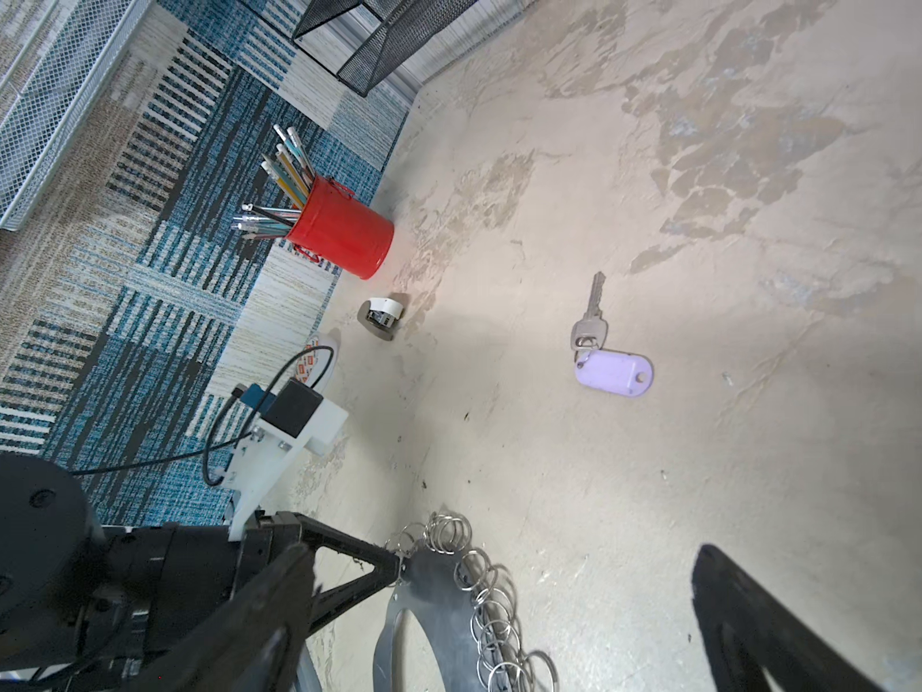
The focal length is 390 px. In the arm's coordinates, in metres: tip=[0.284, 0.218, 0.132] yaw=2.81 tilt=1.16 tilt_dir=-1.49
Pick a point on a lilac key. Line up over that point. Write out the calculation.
Lilac key: at (621, 373)
Where the gripper would land: (691, 577)
Gap right in the image ≈ -0.016 m
Gap up in the image ≈ 0.097 m
Image right, in the arm's axes = (cos(yaw), sin(yaw)) = (cos(2.81), sin(2.81)) = (-0.946, 0.326)
Image up, in the arm's axes = (-sin(yaw), cos(yaw)) = (-0.326, -0.946)
Move = gap right · image right + gap up · image up = -0.016 · (-0.946, 0.326) + 0.097 · (-0.326, -0.946) = (-0.016, -0.097) m
Target = tip + move = (0.284, 0.218) + (-0.016, -0.097) = (0.268, 0.121) m
Length of the move = √((-0.016)² + (-0.097)²) = 0.098 m
Already lined up (within 0.02 m)? 0.098 ≥ 0.02, so no
